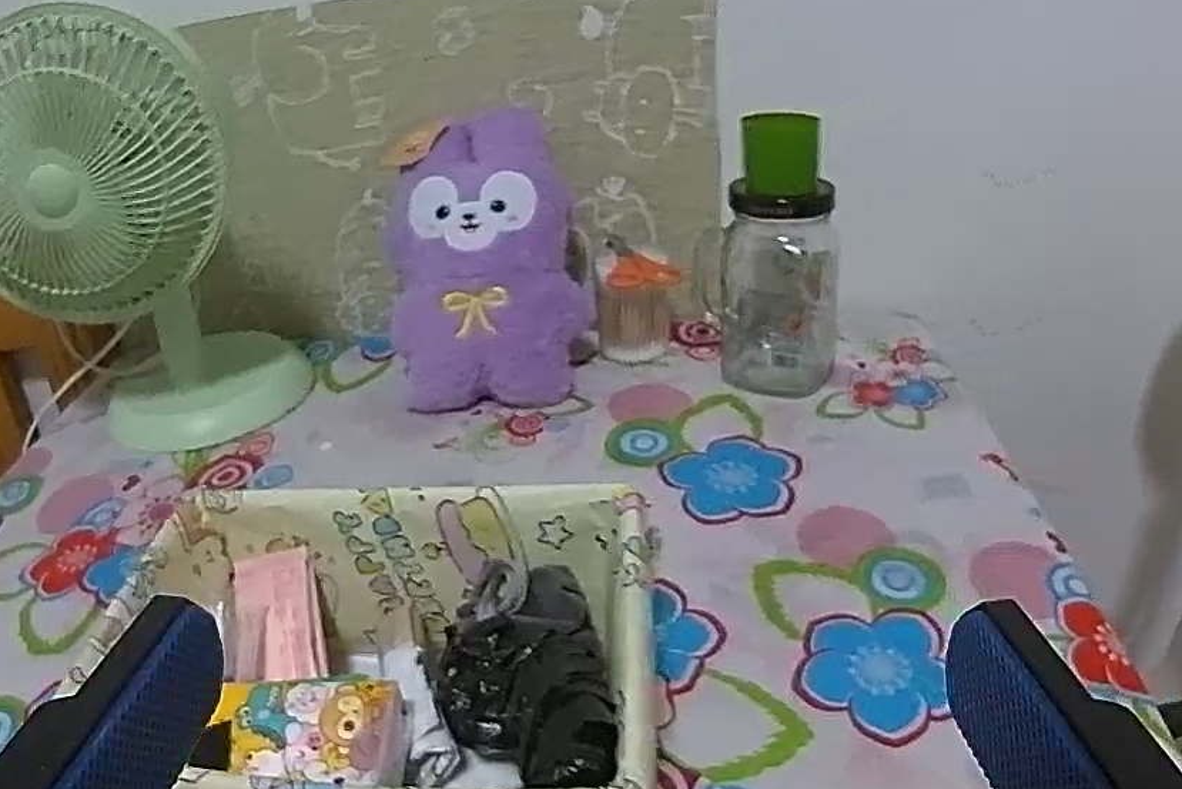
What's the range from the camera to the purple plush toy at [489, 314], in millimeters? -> 595 millimeters
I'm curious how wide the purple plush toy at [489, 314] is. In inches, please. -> 4.9 inches
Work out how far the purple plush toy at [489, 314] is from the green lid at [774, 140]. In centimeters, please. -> 22.2 centimeters
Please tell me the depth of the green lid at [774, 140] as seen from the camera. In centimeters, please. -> 54.1 centimeters
